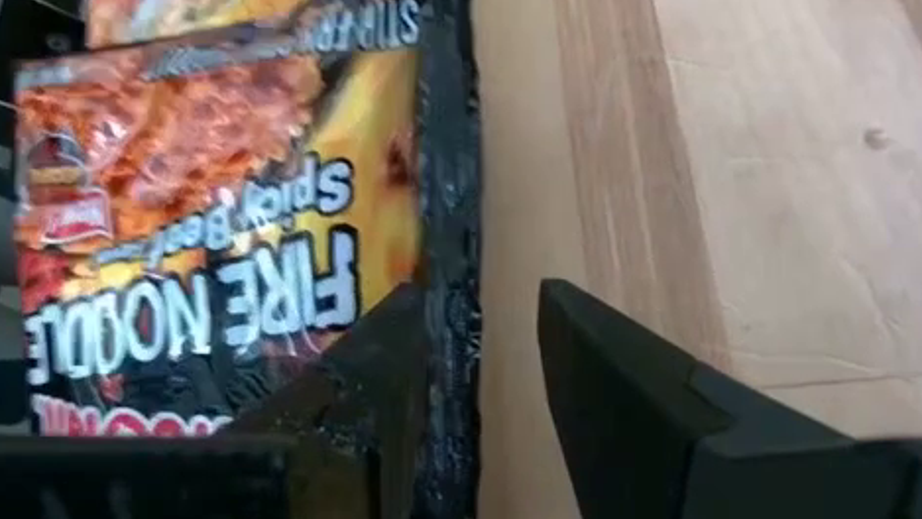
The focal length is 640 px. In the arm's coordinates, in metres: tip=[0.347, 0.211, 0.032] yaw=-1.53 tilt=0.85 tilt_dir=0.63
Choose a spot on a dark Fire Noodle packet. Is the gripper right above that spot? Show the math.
Dark Fire Noodle packet: at (221, 213)
Spot straight below the gripper: (501, 312)
Offset right in the picture ≈ -0.054 m
Offset up in the picture ≈ 0.022 m
Picture right, in the arm's axes = (cos(yaw), sin(yaw)) = (cos(-1.53), sin(-1.53)) = (0.041, -0.999)
Picture up, in the arm's axes = (-sin(yaw), cos(yaw)) = (0.999, 0.041)
Move = offset right × picture right + offset up × picture up = -0.054 × (0.041, -0.999) + 0.022 × (0.999, 0.041) = (0.020, 0.055) m
Target = tip + move = (0.347, 0.211) + (0.020, 0.055) = (0.367, 0.266) m
Length of the move = √(0.020² + 0.055²) = 0.059 m
Lined up (within 0.02 m)? 0.059 ≥ 0.02, so no
